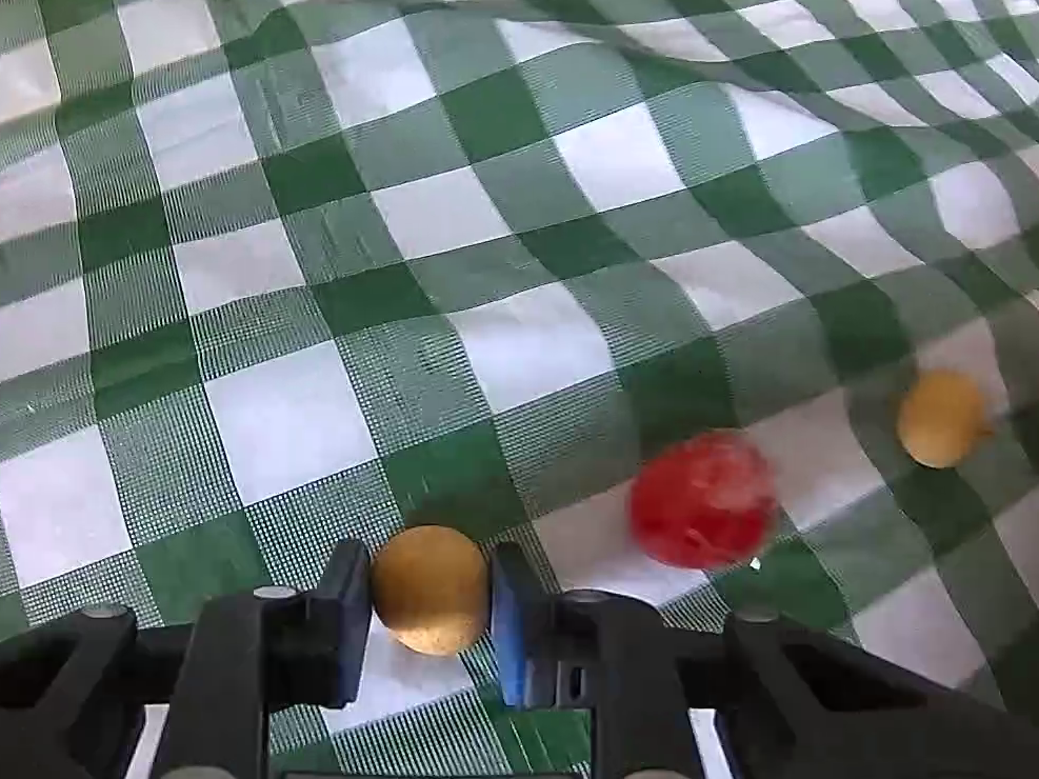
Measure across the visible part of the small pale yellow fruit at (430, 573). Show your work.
Actual span ≈ 2.4 cm
Edge pixels: (430, 525), (430, 654)
Apparent span = 654 - 525 = 129 px
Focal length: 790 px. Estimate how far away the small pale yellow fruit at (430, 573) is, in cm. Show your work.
Distance = focal length × actual span / apparent span = 790 × 2.4 / 129 = 14.7 cm
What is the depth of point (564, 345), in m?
0.19
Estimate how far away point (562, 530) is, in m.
0.18
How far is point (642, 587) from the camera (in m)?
0.17
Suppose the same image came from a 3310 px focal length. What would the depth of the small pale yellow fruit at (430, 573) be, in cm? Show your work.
Distance = focal length × actual span / apparent span = 3310 × 2.4 / 129 = 61.6 cm
